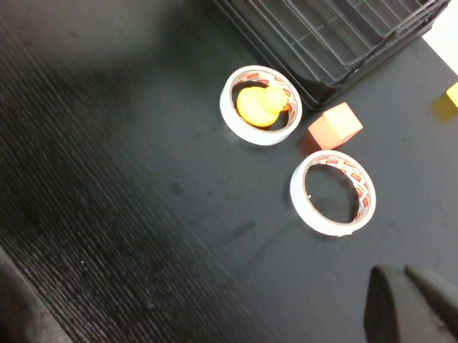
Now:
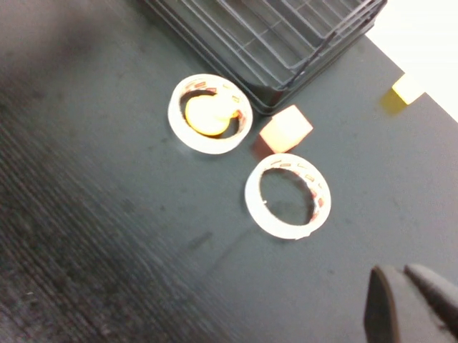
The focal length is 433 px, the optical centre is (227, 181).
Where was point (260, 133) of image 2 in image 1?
[309, 128]
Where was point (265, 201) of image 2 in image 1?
[309, 196]
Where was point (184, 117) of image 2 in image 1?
[235, 107]
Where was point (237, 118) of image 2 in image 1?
[286, 112]
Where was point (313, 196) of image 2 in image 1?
[358, 195]
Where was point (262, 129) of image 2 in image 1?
[311, 124]
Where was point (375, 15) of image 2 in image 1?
[433, 18]
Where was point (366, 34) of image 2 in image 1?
[423, 37]
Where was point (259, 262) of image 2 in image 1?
[299, 255]
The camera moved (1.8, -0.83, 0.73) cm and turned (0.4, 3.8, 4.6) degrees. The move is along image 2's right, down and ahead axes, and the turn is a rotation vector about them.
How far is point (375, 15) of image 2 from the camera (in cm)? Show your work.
In image 1: (433, 18)
Lens distortion: small
With the camera's turn undone = (433, 18) rotated by (-0.4, -3.8, -4.6) degrees = (385, 11)
Disparity in x = 385 - 375 = 10 px
Pixels from centre = 385 - 227 = 158 px
Depth = (focal length · move right - pixels from centre · move ahead) / disparity = (433 · 1.8 - 158 · 0.73) / 10 = (779.4 - 115.34) / 10 = 664.06 / 10 = 66.4 cm
